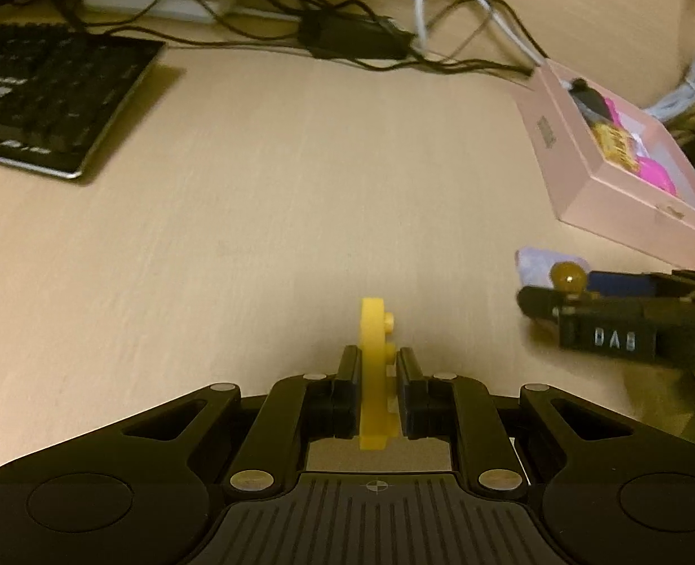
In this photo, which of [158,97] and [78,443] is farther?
[158,97]

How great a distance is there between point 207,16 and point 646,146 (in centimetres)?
55.6

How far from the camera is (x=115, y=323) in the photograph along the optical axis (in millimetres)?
186

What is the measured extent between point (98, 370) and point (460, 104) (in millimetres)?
388

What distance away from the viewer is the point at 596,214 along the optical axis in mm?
307

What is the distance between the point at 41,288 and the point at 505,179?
34.6cm

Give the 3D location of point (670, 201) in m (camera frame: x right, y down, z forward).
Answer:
(0.276, -0.066, 0.280)

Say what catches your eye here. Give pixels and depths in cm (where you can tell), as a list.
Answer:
- wooden desk (261,199): 25.4 cm
- packet (535,267): 27.8 cm
- black keyboard (25,92)

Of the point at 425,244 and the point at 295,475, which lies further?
the point at 425,244

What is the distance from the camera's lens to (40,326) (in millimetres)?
172

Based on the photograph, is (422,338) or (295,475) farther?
(422,338)

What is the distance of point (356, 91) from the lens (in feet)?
1.16

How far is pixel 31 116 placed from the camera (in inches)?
7.93

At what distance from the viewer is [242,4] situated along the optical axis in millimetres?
397

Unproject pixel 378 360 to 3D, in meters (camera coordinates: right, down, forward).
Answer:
(0.010, 0.026, 0.139)

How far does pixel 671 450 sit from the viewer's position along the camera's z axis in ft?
0.18

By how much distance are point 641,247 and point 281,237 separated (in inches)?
12.85

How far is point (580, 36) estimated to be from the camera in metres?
0.40
